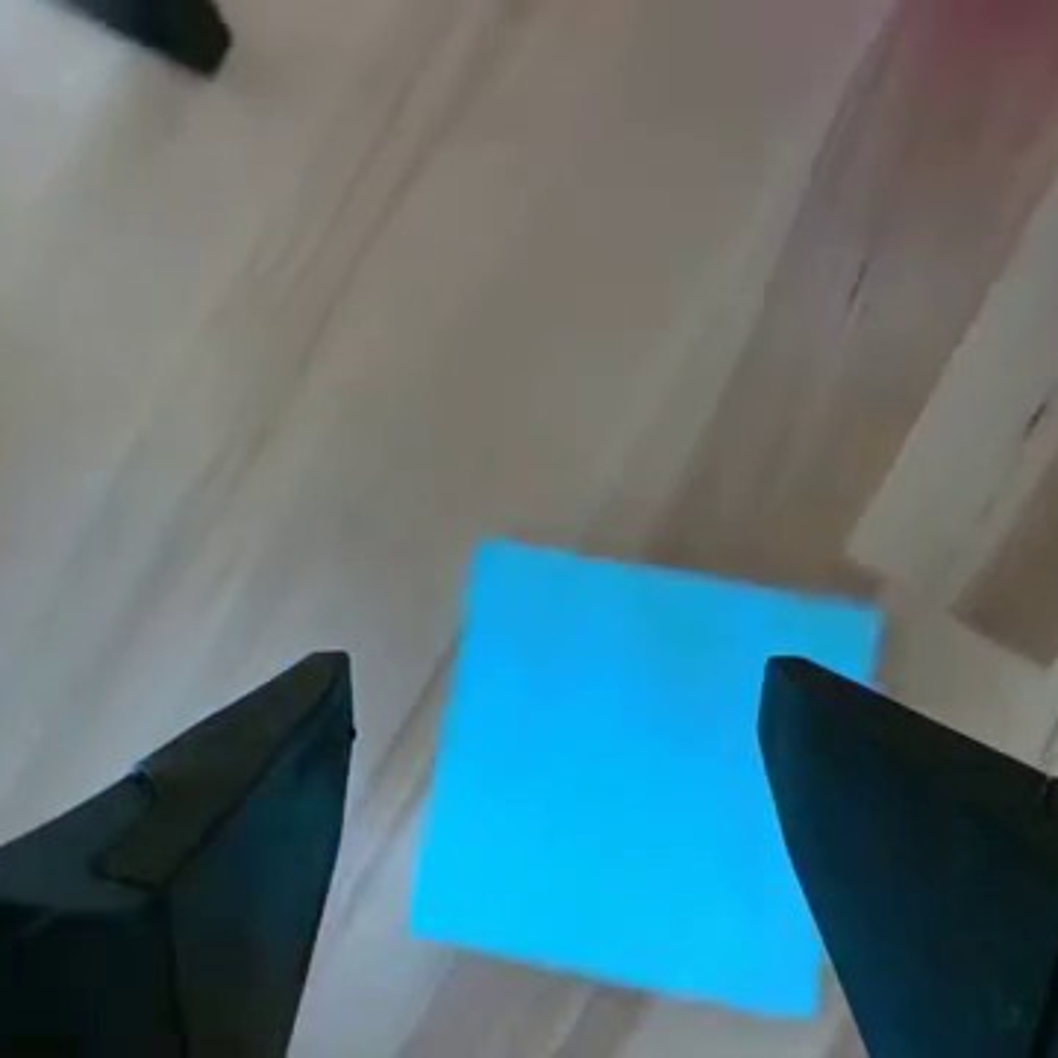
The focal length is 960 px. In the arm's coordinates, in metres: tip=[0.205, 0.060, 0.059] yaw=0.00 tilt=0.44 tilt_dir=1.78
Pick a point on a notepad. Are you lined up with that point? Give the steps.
Notepad: pixel (645, 768)
Where the gripper would land: (581, 673)
Gap right in the picture: about 0.012 m
Gap up in the picture: about -0.017 m
Picture right, in the arm's axes = (cos(yaw), sin(yaw)) = (cos(0.00), sin(0.00)) = (1.000, 0.000)
Picture up, in the arm's axes = (-sin(yaw), cos(yaw)) = (0.000, 1.000)
Move = gap right * picture right + gap up * picture up = 0.012 * (1.000, 0.000) + (-0.017) * (0.000, 1.000) = (0.012, -0.017) m
Goal = tip + move = (0.205, 0.060) + (0.012, -0.017) = (0.217, 0.043) m
Distance to move = sqrt(0.012^2 + (-0.017)^2) = 0.021 m
Lined up (within 0.02 m)? 0.021 >= 0.02, so no
